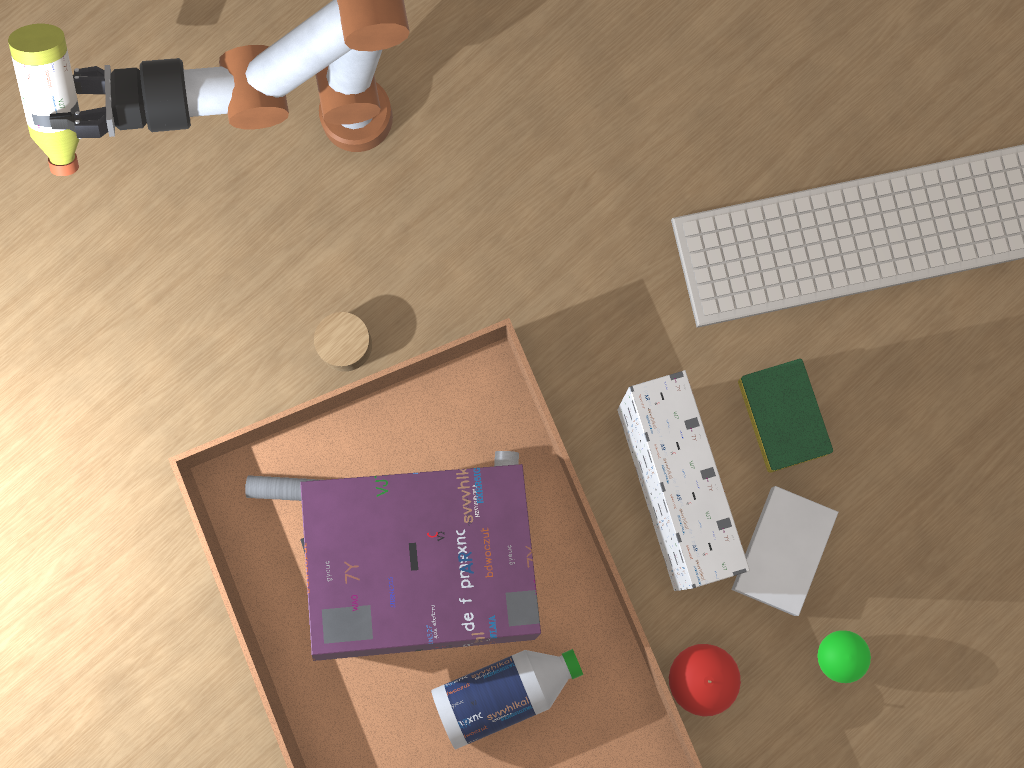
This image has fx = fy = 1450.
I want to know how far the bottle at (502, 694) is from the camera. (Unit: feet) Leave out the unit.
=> 5.0
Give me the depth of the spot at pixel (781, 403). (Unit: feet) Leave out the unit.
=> 5.3
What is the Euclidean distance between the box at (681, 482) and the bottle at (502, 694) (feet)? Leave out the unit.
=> 1.0
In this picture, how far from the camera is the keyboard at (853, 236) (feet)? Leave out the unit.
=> 5.5
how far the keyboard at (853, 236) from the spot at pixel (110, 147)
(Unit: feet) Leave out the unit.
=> 2.9
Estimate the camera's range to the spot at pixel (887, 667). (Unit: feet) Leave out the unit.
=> 5.3
